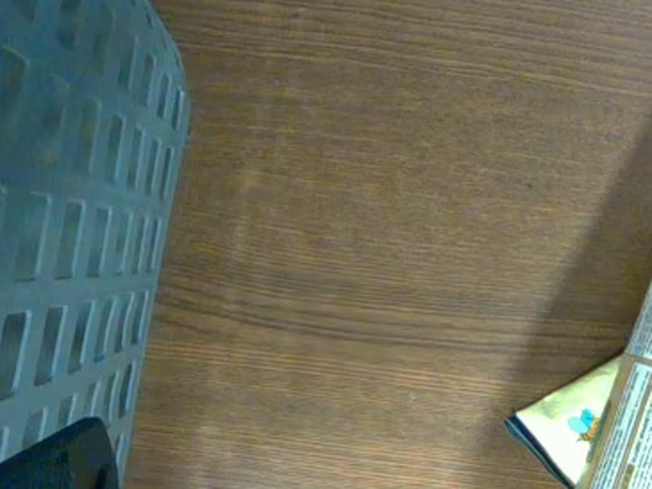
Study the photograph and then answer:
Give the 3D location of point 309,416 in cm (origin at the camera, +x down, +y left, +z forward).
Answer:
(10.1, 0.8, 34.3)

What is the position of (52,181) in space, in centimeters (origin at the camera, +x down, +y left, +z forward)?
(-2.2, 9.2, 21.0)

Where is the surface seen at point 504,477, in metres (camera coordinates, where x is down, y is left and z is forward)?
(0.136, -0.104, 0.327)

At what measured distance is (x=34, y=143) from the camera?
7.65 inches

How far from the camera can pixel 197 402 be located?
353 millimetres

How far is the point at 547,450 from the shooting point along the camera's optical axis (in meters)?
0.317

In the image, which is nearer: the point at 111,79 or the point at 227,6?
the point at 111,79

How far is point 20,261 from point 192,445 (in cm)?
19.2

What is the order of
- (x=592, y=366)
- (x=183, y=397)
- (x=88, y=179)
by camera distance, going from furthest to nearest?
1. (x=183, y=397)
2. (x=592, y=366)
3. (x=88, y=179)

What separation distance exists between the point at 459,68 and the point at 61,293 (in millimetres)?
244

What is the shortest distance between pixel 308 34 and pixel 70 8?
0.172 meters

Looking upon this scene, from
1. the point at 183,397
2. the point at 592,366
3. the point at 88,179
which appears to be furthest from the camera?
the point at 183,397

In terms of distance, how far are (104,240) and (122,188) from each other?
26 mm

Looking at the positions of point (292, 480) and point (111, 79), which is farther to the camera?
point (292, 480)

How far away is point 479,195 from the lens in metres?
0.336

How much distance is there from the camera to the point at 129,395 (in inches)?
13.25

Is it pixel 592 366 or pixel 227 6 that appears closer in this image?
pixel 592 366

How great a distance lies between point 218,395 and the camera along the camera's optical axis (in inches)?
13.82

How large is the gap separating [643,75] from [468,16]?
112 mm

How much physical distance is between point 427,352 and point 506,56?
18.4 centimetres

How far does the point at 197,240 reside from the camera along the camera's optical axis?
0.357 m

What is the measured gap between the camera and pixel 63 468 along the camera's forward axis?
0.088m

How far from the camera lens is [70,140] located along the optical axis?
218mm
